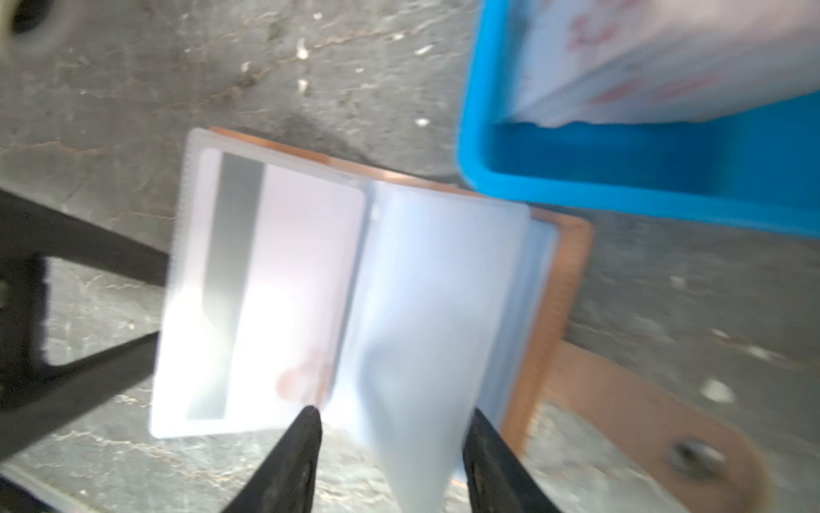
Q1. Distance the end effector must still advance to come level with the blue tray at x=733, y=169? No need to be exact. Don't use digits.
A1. Three centimetres

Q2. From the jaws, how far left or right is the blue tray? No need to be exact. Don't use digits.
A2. Eleven centimetres right

